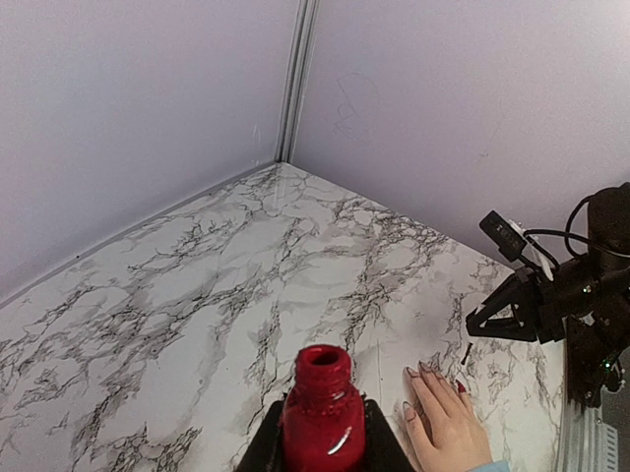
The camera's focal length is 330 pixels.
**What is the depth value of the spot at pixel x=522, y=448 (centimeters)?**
The spot at pixel x=522, y=448 sits about 30 centimeters away.

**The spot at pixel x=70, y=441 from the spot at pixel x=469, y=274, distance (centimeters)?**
~63 centimeters

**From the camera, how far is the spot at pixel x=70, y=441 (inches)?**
Depth: 9 inches.

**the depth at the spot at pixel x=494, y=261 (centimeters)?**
I'd say 61 centimeters.

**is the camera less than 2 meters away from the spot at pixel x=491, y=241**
yes

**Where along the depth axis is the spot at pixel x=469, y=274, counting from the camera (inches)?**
It's about 22 inches away.

